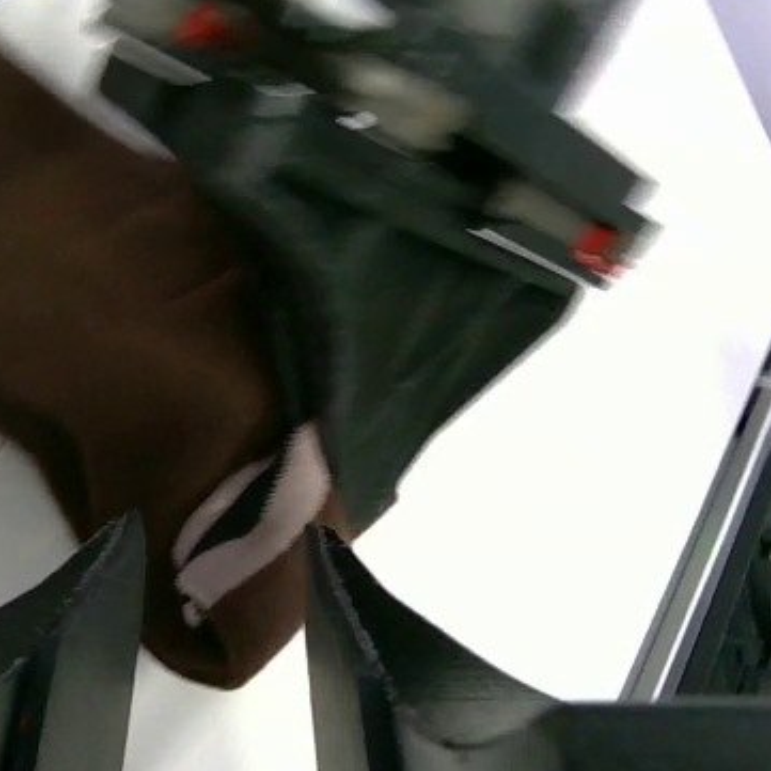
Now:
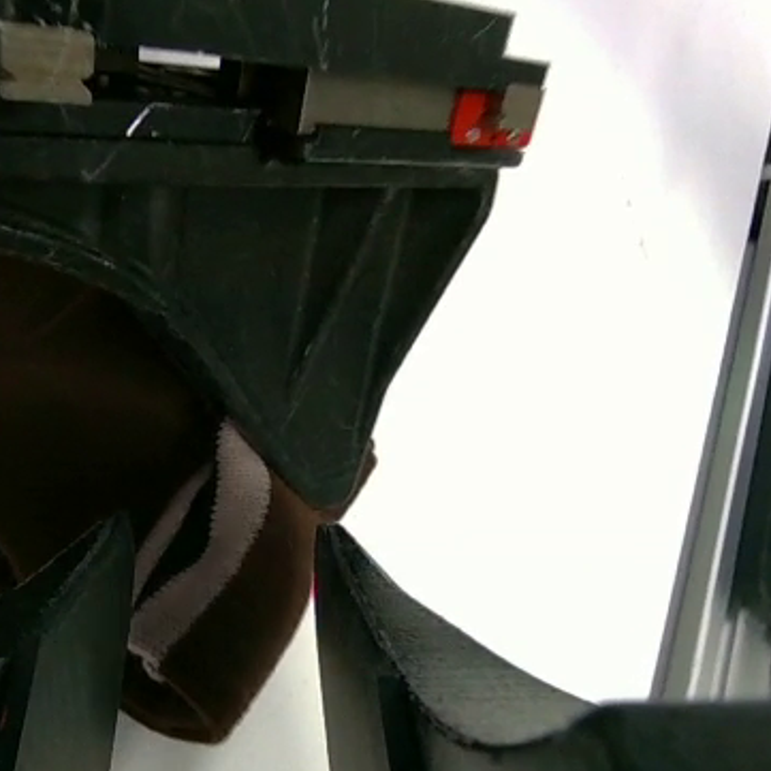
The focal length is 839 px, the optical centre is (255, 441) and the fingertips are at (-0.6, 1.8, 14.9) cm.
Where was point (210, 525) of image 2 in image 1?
[262, 508]
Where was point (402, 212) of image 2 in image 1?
[504, 299]
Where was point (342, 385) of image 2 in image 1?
[404, 424]
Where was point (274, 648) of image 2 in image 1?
[297, 619]
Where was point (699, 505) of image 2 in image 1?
[657, 625]
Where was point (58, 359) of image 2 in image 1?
[175, 334]
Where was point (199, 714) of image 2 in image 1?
[228, 653]
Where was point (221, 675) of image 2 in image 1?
[255, 627]
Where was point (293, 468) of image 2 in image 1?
[348, 480]
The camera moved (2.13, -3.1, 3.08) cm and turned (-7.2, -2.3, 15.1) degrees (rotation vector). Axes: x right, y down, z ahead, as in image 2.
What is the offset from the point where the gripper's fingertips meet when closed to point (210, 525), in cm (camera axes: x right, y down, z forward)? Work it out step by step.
Match in image 1: (262, 508)
Lens distortion: small
Without the rotation = (262, 508) rotated by (7.2, 2.3, -15.1) degrees = (299, 395)
Shift in y = 395 − 525 = -130 px
Pixels from centre = 395 − 441 = -46 px
Depth = (focal length × move down − pixels from centre × move ahead) / shift = (839 × (-3.1) − (-46) × 3.08) / (-130) = (-2600.9 − (-141.68)) / (-130) = -2459.22 / (-130) = 18.9 cm
Right of the camera = (x − centre x) × depth / focal length = (210 − 255) × 18.9 / 839 = -1.0 cm
Down from the camera = (y − centre y) × depth / focal length = (525 − 441) × 18.9 / 839 = 1.9 cm
From the fingertips = (right, down, depth) − fingertips = (-1.0, 1.9, 18.9) − (-0.6, 1.8, 14.9) = (-0.4, 0.1, 4.0) cm
Would the fingertips close on that exact spot? no
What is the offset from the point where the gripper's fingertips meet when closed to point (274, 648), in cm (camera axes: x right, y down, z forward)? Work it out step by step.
Match in image 1: (297, 619)
Lens distortion: small
Without the rotation = (297, 619) rotated by (7.2, 2.3, -15.1) degrees = (360, 492)
Shift in y = 492 − 648 = -156 px
Pixels from centre = 492 − 441 = 51 px
Depth = (focal length × move down − pixels from centre × move ahead) / shift = (839 × (-3.1) − 51 × 3.08) / (-156) = (-2600.9 − 157.08) / (-156) = -2757.98 / (-156) = 17.7 cm
Right of the camera = (x − centre x) × depth / focal length = (274 − 255) × 17.7 / 839 = 0.4 cm
Down from the camera = (y − centre y) × depth / focal length = (648 − 441) × 17.7 / 839 = 4.4 cm
From the fingertips = (right, down, depth) − fingertips = (0.4, 4.4, 17.7) − (-0.6, 1.8, 14.9) = (1.0, 2.6, 2.8) cm
Would the fingertips close on that exact spot? no
